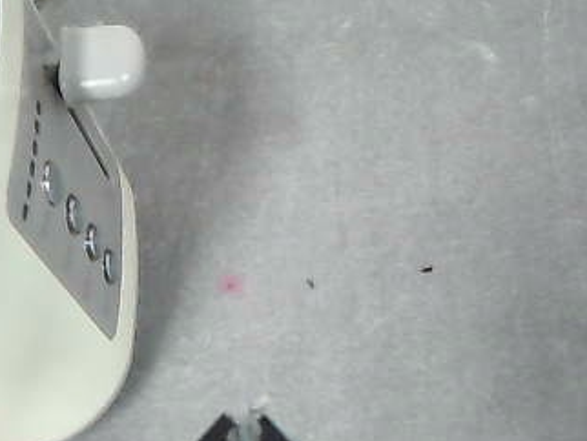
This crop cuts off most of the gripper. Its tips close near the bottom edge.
Input: Work out how the tool tip must move in its own frame to touch the lever knob seen at <101, 61>. Use inches. Number only. Positive means right and up and forward.
Output: -2.0, +1.5, +6.6
